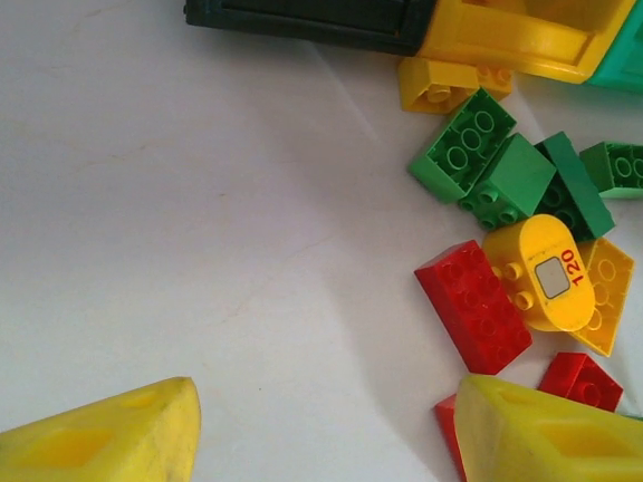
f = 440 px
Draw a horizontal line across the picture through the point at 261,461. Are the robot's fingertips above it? Yes.
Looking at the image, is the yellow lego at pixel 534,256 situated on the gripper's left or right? Right.
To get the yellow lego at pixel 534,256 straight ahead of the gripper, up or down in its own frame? Down.
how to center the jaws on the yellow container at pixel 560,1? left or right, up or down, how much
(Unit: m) 0.152 meters right; 0.087 meters up.
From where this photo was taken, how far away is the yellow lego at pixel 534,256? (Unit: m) Approx. 0.226 meters.
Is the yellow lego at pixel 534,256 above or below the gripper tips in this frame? Above.
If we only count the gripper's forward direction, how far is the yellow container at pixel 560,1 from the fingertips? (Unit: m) Approx. 0.250 meters.
